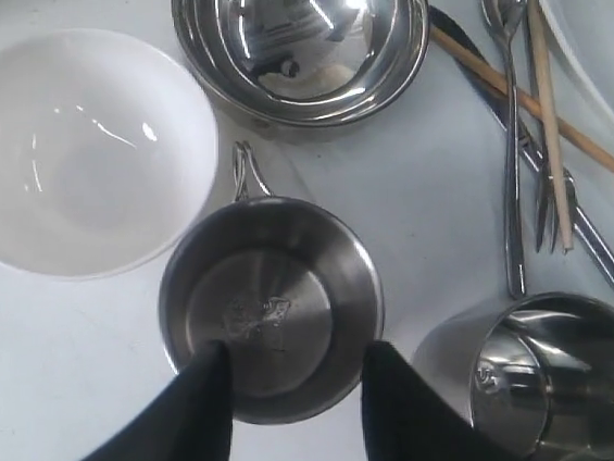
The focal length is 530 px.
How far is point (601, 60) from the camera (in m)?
0.331
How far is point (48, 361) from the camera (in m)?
0.248
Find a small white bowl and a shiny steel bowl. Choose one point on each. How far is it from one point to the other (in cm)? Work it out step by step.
Small white bowl: pixel (80, 135), depth ≈ 27.6 cm
Shiny steel bowl: pixel (296, 62), depth ≈ 26.0 cm
Offset in the image plane ≈ 11.5 cm
Depth offset = 27.6 - 26.0 = 1.6 cm
Distance = √(offset in the image plane² + depth offset²) = √(11.5² + 1.6²) = 11.6 cm
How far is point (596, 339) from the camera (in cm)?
23.2
